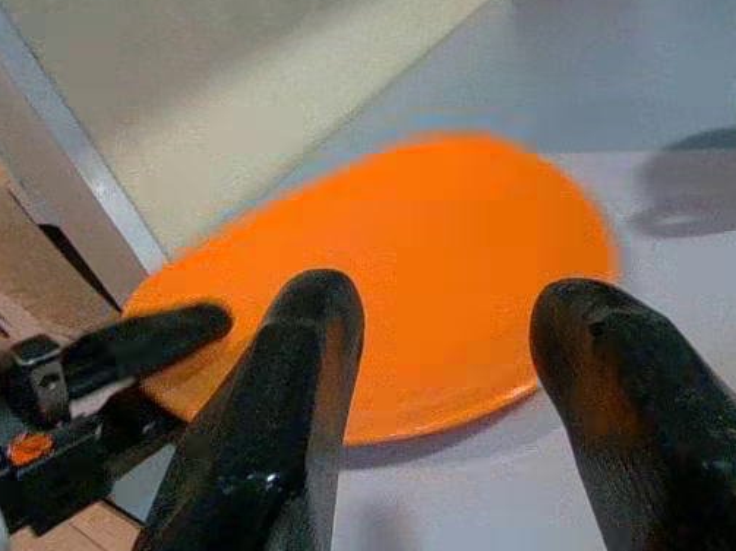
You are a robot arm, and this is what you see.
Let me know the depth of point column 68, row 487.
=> About 21.1 cm
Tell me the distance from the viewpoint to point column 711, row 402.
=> About 6.2 cm
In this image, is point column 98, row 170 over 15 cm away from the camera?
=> Yes
